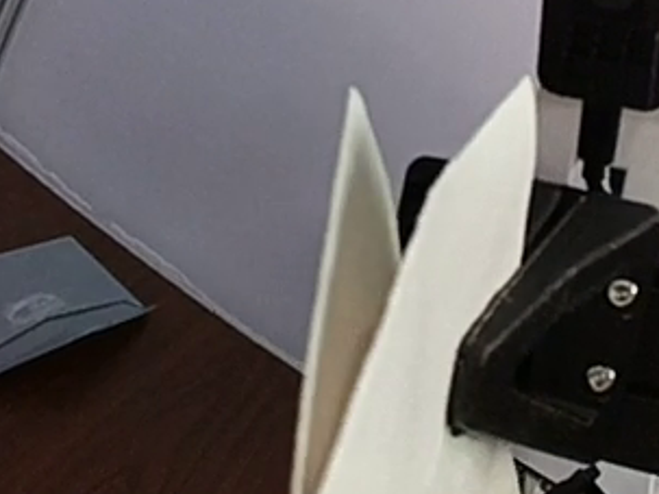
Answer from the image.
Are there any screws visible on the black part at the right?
Yes, two silver screws are visible on it.
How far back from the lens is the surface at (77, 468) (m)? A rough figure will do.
Maybe 0.48 m.
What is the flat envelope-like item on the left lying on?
A dark brown wooden surface
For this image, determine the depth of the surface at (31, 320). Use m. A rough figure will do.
0.57 m or so.
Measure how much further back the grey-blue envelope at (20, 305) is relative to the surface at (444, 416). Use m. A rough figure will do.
0.46 m farther.
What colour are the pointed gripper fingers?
Off-white
